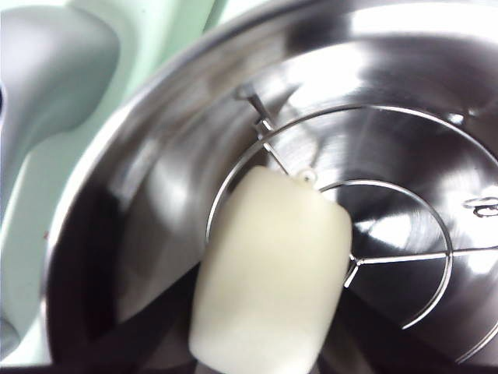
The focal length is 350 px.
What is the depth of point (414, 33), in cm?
10.2
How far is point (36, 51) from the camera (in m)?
0.082
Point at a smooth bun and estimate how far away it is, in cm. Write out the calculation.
Pixel: (268, 276)
Endpoints: (204, 257), (339, 300)
Span in pixels = √((339 − 204)² + (300 − 257)²) = 142 px
True span ≈ 3.4 cm
Depth = focal length × true span ÷ span in pixels = 350 × 3.4 ÷ 142 = 8.4 cm
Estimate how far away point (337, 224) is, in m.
0.086
